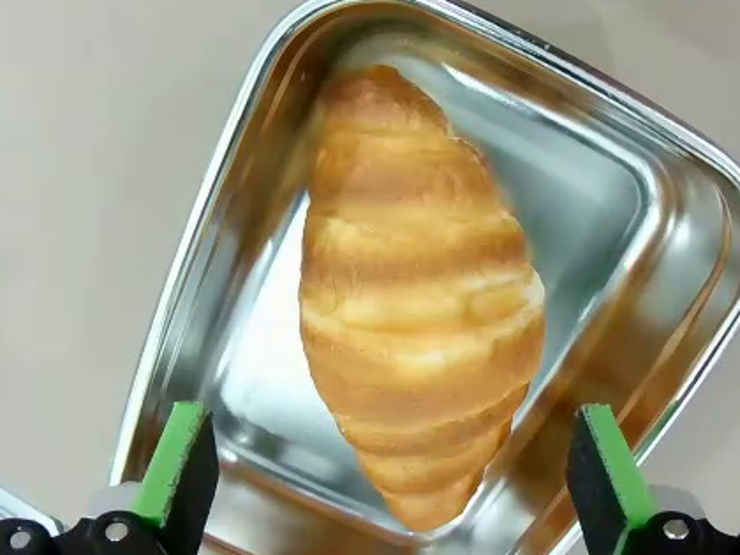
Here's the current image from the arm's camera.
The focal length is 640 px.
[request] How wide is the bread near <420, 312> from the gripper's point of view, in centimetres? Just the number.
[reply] 6
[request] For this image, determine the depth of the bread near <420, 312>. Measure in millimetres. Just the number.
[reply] 155
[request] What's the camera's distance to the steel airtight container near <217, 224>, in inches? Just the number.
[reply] 6
